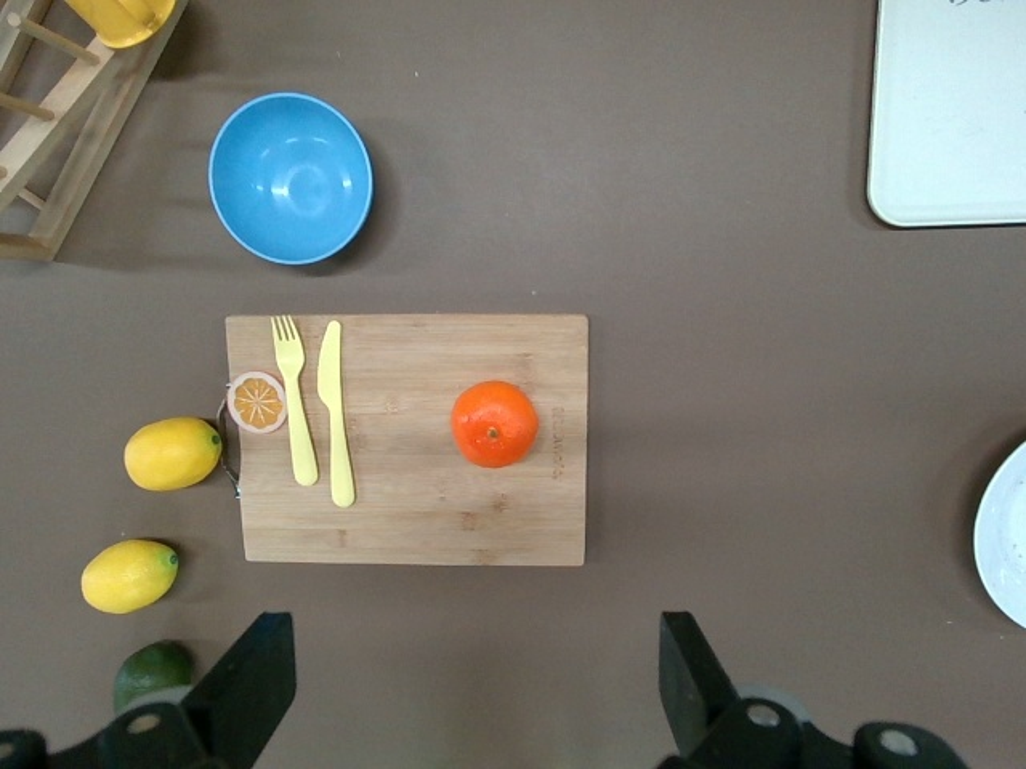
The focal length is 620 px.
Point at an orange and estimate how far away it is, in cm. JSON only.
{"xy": [492, 420], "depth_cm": 51.9}
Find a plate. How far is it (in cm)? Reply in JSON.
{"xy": [999, 537], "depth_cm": 56.7}
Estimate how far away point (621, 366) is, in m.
0.573
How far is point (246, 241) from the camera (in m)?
0.518
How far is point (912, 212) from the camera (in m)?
0.539
